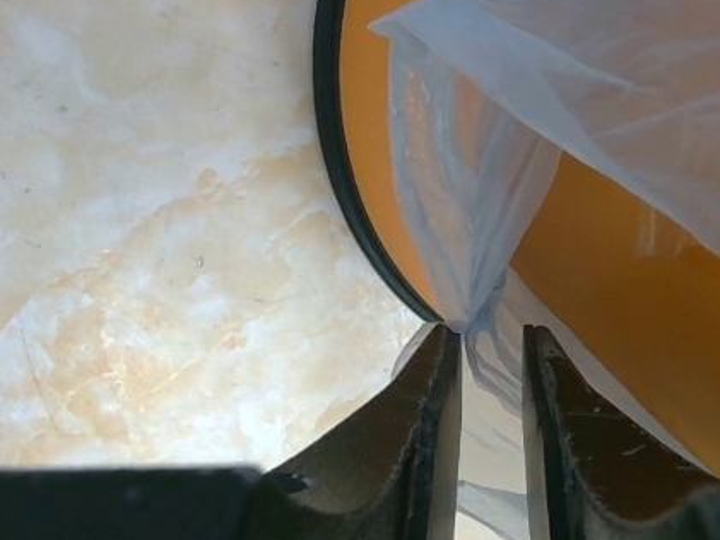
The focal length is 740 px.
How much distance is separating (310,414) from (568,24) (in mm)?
157

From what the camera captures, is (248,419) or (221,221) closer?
(221,221)

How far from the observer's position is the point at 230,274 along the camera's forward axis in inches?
9.62

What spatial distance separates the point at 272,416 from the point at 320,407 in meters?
0.017

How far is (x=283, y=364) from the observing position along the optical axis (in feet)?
0.851

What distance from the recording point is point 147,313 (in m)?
0.239

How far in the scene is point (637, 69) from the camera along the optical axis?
20.4cm

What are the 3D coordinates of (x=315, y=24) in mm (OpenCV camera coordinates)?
(-13, -76, 232)

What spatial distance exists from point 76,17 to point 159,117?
0.033 metres

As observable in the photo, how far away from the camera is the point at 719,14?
0.687ft

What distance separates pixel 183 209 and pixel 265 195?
25mm

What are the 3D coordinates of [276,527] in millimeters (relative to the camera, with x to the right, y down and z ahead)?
(-5, 16, 47)

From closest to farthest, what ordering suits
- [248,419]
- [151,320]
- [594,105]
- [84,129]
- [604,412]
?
[604,412] < [594,105] < [84,129] < [151,320] < [248,419]

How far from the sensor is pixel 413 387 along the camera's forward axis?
11.3cm

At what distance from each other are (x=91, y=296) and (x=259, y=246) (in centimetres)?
5.0

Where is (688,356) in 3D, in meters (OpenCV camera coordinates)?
(0.107, 0.028, 0.228)

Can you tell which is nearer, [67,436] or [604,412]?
[604,412]

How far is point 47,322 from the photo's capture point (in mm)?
230

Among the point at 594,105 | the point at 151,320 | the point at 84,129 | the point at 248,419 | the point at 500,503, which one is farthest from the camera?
the point at 500,503

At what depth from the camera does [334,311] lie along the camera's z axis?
0.261 metres

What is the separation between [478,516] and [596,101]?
0.608 ft

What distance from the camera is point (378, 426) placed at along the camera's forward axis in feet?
0.317

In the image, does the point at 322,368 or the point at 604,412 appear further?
the point at 322,368
